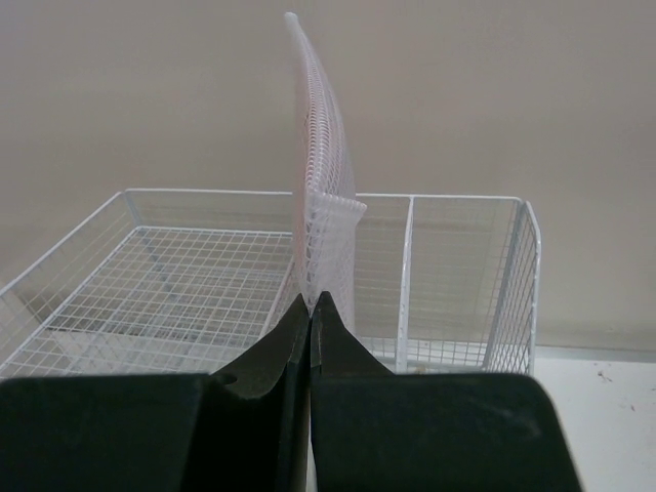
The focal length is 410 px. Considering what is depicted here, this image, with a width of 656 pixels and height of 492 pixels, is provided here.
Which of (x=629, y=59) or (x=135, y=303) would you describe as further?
(x=135, y=303)

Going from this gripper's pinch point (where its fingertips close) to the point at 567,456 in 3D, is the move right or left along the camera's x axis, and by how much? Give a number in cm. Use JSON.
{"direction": "right", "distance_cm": 2.3}

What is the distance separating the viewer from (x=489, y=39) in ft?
1.012

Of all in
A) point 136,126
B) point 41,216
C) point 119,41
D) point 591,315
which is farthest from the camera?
point 41,216

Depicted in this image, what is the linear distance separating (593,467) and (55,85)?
649 mm

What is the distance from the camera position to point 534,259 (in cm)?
29.9

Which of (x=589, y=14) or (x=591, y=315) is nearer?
(x=589, y=14)

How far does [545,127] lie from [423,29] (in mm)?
135

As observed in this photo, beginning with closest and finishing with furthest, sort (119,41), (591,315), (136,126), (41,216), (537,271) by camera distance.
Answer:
(537,271), (119,41), (136,126), (591,315), (41,216)

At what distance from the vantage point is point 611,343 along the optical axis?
1.631 ft

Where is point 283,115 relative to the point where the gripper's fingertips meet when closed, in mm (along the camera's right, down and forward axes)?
(-38, -142, 224)

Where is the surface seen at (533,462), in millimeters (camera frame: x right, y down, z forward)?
(15, 16, 29)

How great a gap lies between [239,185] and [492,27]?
0.891 ft

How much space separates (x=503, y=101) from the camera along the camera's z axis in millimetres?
336

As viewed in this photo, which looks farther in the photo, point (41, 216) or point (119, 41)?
point (41, 216)

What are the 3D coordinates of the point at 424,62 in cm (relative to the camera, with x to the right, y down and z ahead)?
(7.7, -15.1, 32.5)

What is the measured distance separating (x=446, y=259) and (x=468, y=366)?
0.152 m

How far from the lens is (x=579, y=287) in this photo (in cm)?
45.0

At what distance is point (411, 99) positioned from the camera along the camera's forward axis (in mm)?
347

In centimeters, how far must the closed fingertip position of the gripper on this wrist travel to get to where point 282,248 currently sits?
29.7

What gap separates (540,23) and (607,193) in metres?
0.173

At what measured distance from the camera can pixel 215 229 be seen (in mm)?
448

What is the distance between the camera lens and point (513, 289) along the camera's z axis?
0.376 metres

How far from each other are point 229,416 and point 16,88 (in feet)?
1.644

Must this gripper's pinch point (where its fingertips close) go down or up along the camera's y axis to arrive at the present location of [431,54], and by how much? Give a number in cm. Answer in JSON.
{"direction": "up", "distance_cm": 17.4}

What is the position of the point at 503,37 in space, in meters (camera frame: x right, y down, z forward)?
(0.133, -0.162, 0.306)

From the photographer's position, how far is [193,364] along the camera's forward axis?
1.726 feet
